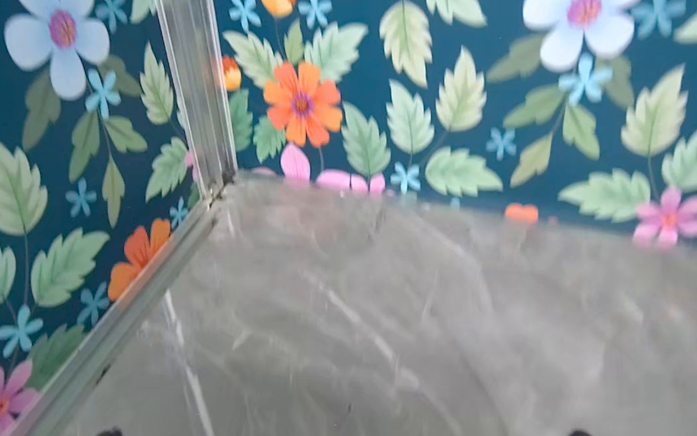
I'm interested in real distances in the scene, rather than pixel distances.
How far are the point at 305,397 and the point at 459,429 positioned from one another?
0.10 m

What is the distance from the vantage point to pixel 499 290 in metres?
0.37

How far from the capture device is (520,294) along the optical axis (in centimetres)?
36.4

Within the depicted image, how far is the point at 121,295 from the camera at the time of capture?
423mm

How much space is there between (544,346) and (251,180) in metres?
0.32

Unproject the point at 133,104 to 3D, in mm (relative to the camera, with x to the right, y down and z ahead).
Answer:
(-198, -98, 403)

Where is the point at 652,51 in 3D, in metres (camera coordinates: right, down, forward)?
(0.247, -0.127, 0.357)

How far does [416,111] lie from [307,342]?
0.23m

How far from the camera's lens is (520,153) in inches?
16.95

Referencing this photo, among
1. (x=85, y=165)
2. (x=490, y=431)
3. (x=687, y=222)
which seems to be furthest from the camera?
(x=687, y=222)

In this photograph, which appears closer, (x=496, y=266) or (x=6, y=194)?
(x=6, y=194)

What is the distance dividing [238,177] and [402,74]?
224mm

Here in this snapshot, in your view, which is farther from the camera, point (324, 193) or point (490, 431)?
point (324, 193)

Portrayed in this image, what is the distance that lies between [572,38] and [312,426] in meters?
0.35

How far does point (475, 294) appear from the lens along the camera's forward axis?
1.194 feet

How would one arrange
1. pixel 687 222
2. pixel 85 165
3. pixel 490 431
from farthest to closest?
pixel 687 222, pixel 85 165, pixel 490 431

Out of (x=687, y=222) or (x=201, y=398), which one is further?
(x=687, y=222)

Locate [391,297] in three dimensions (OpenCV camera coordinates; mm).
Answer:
(34, 60, 362)

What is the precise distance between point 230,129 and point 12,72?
23.1cm

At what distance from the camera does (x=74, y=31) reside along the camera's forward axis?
32.9cm

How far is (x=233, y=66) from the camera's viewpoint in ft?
1.51

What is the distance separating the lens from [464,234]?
41.9 centimetres

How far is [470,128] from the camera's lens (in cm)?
43.0
